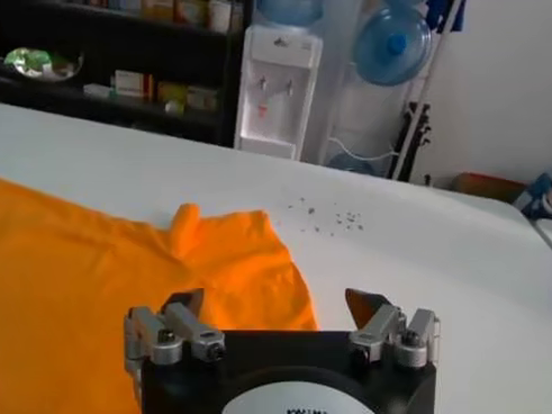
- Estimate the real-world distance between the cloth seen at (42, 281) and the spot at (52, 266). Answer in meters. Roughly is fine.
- 0.02 m
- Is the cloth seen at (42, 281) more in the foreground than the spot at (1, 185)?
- yes
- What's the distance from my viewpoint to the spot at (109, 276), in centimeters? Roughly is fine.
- 35 cm
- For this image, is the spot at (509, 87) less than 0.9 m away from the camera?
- no
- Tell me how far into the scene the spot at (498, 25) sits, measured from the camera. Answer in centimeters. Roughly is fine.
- 163 cm
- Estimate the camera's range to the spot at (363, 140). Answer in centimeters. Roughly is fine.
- 196 cm
